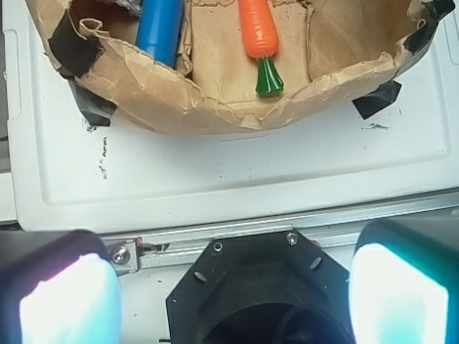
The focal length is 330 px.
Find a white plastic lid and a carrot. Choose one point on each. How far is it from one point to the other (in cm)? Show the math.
White plastic lid: pixel (247, 165), depth ~ 29.0 cm
Carrot: pixel (256, 20), depth ~ 27.9 cm
Offset across the image ~ 12.5 cm
Depth offset = 29.0 - 27.9 = 1.1 cm
Straight-line distance = sqrt(offset across the image**2 + depth offset**2) = sqrt(12.5**2 + 1.1**2) = 12.5 cm
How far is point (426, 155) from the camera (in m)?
0.286
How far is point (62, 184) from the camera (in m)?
0.294
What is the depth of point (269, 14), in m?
0.282
